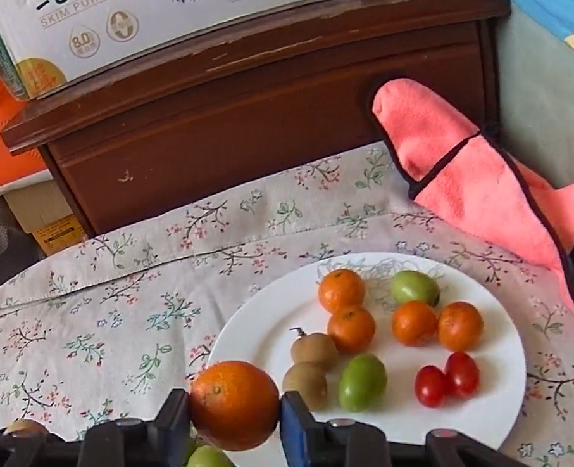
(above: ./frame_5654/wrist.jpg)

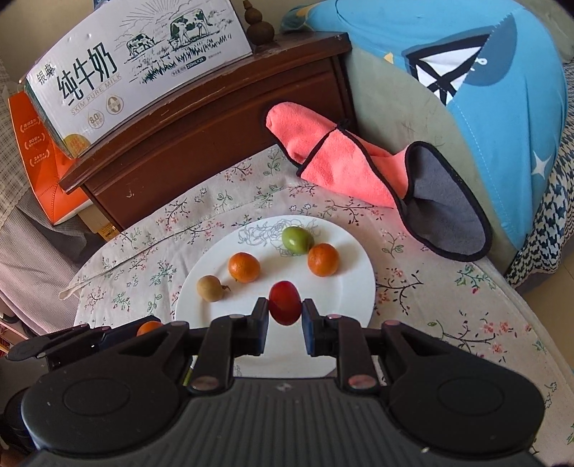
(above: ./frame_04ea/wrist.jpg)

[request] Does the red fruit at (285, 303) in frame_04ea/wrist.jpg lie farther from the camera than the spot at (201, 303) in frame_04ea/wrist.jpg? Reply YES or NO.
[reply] NO
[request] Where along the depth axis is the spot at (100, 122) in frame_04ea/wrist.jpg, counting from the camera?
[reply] 32.3 cm
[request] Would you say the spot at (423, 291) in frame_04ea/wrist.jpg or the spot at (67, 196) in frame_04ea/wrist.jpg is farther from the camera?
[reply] The spot at (67, 196) in frame_04ea/wrist.jpg
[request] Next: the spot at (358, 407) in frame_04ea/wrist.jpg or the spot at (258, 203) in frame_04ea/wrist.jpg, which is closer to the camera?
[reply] The spot at (358, 407) in frame_04ea/wrist.jpg
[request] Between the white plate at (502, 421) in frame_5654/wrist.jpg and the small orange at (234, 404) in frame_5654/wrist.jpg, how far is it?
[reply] 17.7 cm
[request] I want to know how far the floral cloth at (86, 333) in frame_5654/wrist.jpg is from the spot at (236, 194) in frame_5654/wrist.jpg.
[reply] 18.7 cm
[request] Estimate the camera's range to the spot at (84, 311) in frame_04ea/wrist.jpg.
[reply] 35.1 cm
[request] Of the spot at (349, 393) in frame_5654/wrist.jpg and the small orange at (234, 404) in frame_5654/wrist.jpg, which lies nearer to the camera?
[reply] The small orange at (234, 404) in frame_5654/wrist.jpg
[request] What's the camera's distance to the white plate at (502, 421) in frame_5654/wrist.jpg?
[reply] 22.6 cm
